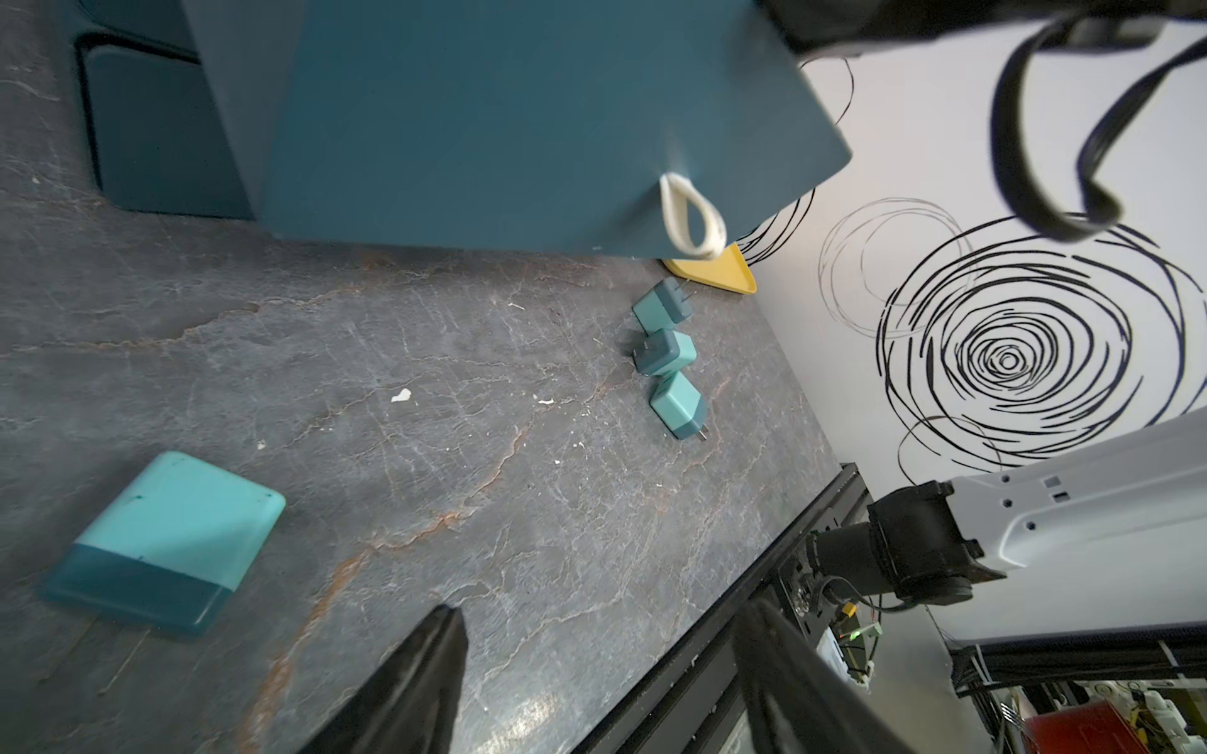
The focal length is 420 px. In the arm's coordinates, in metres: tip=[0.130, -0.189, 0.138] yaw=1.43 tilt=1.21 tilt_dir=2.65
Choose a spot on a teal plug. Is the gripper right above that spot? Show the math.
Teal plug: at (681, 406)
Spot straight below the gripper: (385, 653)
Error right in the picture: about 0.193 m
Error up in the picture: about 0.181 m
Picture right, in the arm's axes = (cos(yaw), sin(yaw)) = (cos(1.43), sin(1.43)) = (0.140, 0.990)
Picture up, in the arm's axes = (-sin(yaw), cos(yaw)) = (-0.990, 0.140)
Move = error right * picture right + error up * picture up = 0.193 * (0.140, 0.990) + 0.181 * (-0.990, 0.140) = (-0.152, 0.216) m
Goal = tip + move = (0.130, -0.189) + (-0.152, 0.216) = (-0.022, 0.027) m
Length of the move = sqrt((-0.152)^2 + 0.216^2) = 0.264 m
Lined up (within 0.02 m)? 0.264 >= 0.02, so no
